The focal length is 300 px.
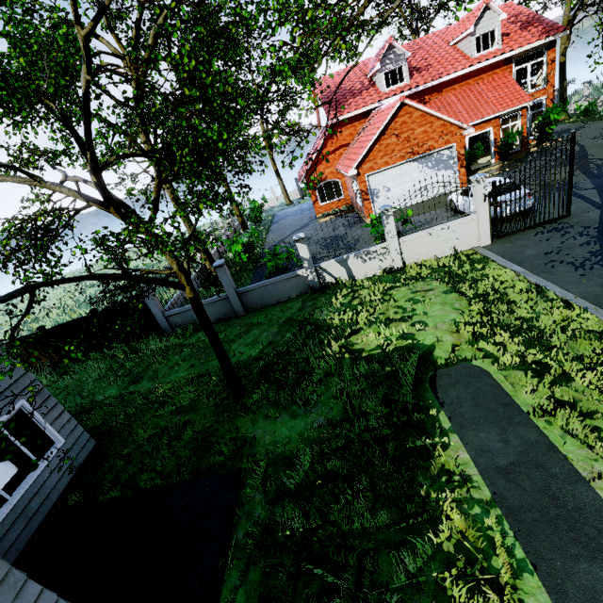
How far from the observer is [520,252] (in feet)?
33.2

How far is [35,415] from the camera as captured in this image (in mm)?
6594

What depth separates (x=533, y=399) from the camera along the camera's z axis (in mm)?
5332

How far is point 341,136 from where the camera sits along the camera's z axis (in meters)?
21.8

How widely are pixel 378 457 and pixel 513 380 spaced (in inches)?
123

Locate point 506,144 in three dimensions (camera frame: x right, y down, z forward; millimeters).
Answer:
(13116, -10040, 19297)

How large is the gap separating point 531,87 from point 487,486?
93.6ft

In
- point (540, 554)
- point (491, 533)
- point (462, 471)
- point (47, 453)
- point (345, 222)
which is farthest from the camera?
point (345, 222)

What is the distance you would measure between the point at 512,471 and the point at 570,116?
37.0m

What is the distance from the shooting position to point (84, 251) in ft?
11.0

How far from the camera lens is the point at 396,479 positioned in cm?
494

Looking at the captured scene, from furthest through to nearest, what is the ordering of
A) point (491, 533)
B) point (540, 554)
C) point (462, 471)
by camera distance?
point (462, 471)
point (491, 533)
point (540, 554)

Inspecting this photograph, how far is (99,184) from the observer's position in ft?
17.3

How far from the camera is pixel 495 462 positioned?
186 inches

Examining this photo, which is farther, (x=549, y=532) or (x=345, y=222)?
(x=345, y=222)

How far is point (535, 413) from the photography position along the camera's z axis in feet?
17.2

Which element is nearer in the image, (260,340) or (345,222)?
(260,340)

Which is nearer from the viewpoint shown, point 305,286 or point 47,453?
point 47,453

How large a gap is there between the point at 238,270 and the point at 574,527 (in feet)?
58.1

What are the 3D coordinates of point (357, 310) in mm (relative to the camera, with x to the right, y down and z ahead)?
(1806, 288, 9711)

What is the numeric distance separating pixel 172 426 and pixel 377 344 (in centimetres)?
567

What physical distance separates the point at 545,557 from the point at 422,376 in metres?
3.46

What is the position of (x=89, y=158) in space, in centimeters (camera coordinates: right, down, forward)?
(-351, -237, 500)
